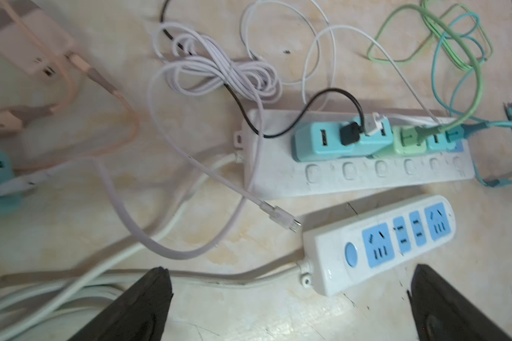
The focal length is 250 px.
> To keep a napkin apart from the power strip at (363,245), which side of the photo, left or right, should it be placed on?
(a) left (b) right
a
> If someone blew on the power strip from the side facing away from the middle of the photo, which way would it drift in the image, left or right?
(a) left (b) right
a
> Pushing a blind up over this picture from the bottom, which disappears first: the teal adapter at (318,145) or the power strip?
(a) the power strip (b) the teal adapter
a
